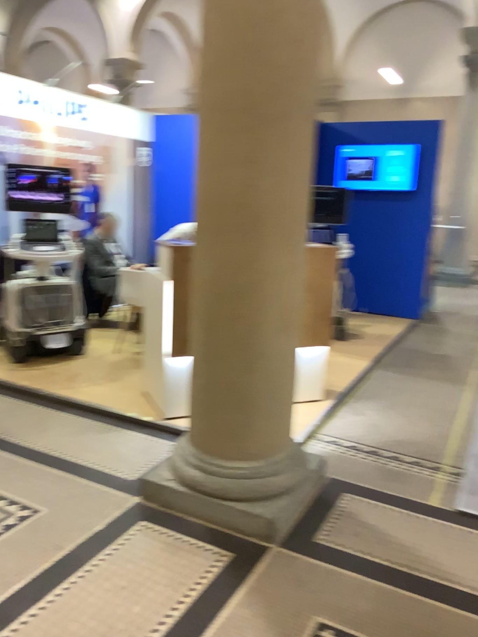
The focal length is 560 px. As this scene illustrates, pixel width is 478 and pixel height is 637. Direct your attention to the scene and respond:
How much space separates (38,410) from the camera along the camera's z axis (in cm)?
372

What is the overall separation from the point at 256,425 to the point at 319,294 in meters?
1.44

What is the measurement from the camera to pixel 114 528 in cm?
247

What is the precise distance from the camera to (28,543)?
2.34m

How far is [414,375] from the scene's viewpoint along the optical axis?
15.7 feet

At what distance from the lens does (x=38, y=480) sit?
284 centimetres

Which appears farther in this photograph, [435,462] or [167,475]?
[435,462]

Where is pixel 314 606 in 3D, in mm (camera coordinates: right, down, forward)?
(276, 1055, 2056)

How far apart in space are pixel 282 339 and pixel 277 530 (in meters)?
0.84

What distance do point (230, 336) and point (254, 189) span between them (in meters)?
0.65

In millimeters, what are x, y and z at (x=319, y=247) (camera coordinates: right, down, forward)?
(535, -471, 3686)

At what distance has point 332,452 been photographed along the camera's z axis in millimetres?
3336

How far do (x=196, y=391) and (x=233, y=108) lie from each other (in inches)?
49.7

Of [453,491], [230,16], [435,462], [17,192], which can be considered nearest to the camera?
[230,16]

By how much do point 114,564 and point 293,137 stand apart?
1.88 metres

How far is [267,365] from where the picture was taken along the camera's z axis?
2.50 meters

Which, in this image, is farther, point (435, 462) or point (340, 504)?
point (435, 462)

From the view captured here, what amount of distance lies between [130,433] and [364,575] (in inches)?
67.2

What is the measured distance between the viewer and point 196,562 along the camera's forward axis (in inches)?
89.6

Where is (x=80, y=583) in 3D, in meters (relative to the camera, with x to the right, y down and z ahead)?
(-0.60, 1.00, 2.13)

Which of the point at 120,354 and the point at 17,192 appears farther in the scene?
the point at 120,354

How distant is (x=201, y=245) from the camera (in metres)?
2.49

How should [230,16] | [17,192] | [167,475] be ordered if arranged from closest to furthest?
[230,16] < [167,475] < [17,192]
